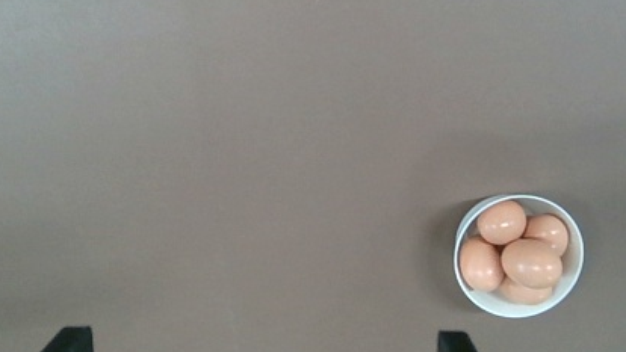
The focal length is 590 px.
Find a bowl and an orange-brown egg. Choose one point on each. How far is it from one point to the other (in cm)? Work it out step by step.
Bowl: pixel (492, 302), depth: about 54.1 cm
Orange-brown egg: pixel (502, 222), depth: about 52.5 cm
Gap in the image plane: about 7.7 cm
Depth gap = 54.1 - 52.5 = 1.6 cm
Distance = sqrt(gap in the image plane^2 + depth gap^2) = sqrt(7.7^2 + 1.6^2) = 7.9 cm
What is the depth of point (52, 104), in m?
0.568
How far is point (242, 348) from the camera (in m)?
0.603
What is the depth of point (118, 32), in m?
0.554
